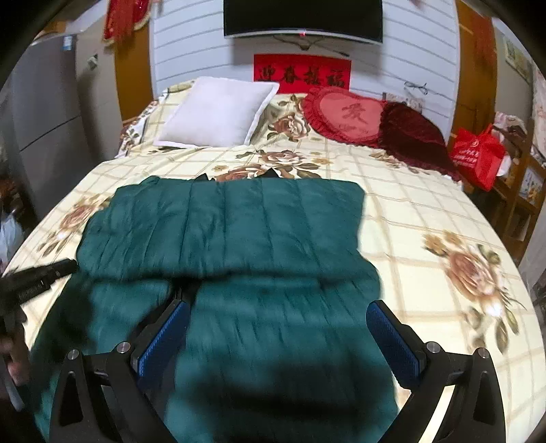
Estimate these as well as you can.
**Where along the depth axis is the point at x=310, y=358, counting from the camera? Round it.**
16 centimeters

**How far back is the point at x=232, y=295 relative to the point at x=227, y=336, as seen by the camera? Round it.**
3 centimeters

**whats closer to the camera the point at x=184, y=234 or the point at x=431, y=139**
the point at x=184, y=234

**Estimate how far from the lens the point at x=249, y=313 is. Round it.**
20 centimeters

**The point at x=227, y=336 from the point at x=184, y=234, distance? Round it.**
12 centimeters

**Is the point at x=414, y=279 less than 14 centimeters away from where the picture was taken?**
nope

